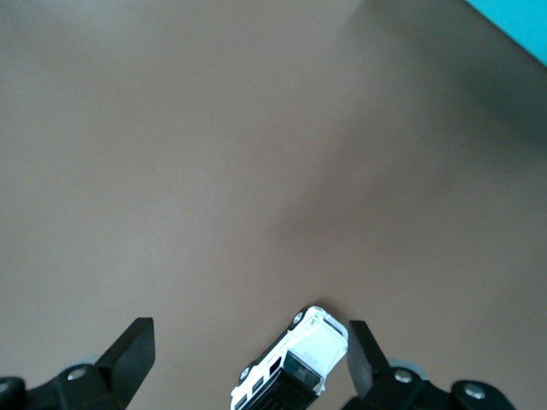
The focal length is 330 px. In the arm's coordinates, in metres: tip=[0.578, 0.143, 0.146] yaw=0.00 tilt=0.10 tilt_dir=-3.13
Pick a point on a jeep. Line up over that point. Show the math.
Jeep: pixel (291, 360)
Where the gripper would land: (278, 250)
Error right in the picture ≈ 0.013 m
Error up in the picture ≈ -0.088 m
Picture right, in the arm's axes = (cos(yaw), sin(yaw)) = (cos(0.00), sin(0.00)) = (1.000, 0.000)
Picture up, in the arm's axes = (-sin(yaw), cos(yaw)) = (0.000, 1.000)
Move = error right · picture right + error up · picture up = 0.013 · (1.000, 0.000) + (-0.088) · (0.000, 1.000) = (0.013, -0.088) m
Goal = tip + move = (0.578, 0.143) + (0.013, -0.088) = (0.591, 0.055) m
Length of the move = √(0.013² + (-0.088)²) = 0.089 m
Lined up already (within 0.02 m)? 0.089 ≥ 0.02, so no
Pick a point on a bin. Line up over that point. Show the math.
Bin: pixel (512, 21)
Where the gripper would land: (278, 250)
Error right in the picture ≈ 0.187 m
Error up in the picture ≈ 0.188 m
Picture right, in the arm's axes = (cos(yaw), sin(yaw)) = (cos(0.00), sin(0.00)) = (1.000, 0.000)
Picture up, in the arm's axes = (-sin(yaw), cos(yaw)) = (0.000, 1.000)
Move = error right · picture right + error up · picture up = 0.187 · (1.000, 0.000) + 0.188 · (0.000, 1.000) = (0.187, 0.188) m
Goal = tip + move = (0.578, 0.143) + (0.187, 0.188) = (0.765, 0.331) m
Length of the move = √(0.187² + 0.188²) = 0.265 m
Lined up already (within 0.02 m)? 0.265 ≥ 0.02, so no
